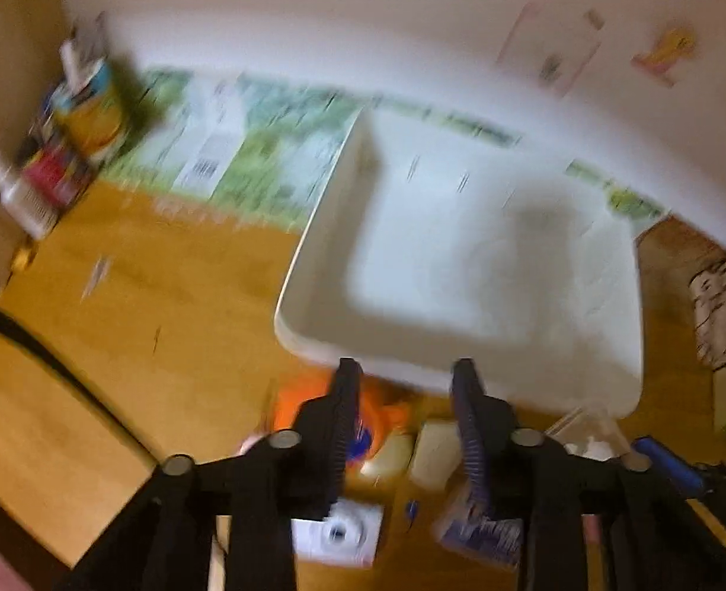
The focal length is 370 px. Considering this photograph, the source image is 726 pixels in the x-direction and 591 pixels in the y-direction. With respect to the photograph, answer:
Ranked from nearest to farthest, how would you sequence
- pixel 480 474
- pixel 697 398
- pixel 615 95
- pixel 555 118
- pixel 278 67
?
1. pixel 480 474
2. pixel 615 95
3. pixel 555 118
4. pixel 278 67
5. pixel 697 398

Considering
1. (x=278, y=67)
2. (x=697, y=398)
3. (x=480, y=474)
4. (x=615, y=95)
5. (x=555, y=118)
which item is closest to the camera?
(x=480, y=474)

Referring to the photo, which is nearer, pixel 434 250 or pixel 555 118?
pixel 555 118

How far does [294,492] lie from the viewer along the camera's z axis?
0.234 ft

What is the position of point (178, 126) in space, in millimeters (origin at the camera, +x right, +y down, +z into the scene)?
(-253, -218, 404)

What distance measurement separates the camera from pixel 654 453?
5.59 inches

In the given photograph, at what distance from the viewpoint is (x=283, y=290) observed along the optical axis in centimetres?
24.6

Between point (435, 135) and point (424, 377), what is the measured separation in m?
0.237

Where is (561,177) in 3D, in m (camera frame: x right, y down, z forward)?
(0.208, -0.124, 0.329)

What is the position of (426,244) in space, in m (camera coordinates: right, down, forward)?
(0.065, -0.052, 0.371)

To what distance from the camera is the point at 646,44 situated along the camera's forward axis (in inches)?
6.73

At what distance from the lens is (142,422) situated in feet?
0.917

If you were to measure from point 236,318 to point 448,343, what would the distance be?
7.86 inches

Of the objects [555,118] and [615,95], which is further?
[555,118]

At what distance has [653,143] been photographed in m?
0.251

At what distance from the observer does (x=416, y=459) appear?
0.274 metres

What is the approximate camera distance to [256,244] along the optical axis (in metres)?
0.355

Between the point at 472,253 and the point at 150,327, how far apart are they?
339mm

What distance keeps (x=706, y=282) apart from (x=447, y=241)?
42.1 centimetres

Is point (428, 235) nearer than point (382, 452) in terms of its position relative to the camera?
No

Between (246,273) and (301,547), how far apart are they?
0.253 meters

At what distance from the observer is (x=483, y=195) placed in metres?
0.389

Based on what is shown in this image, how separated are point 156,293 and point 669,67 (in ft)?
1.708
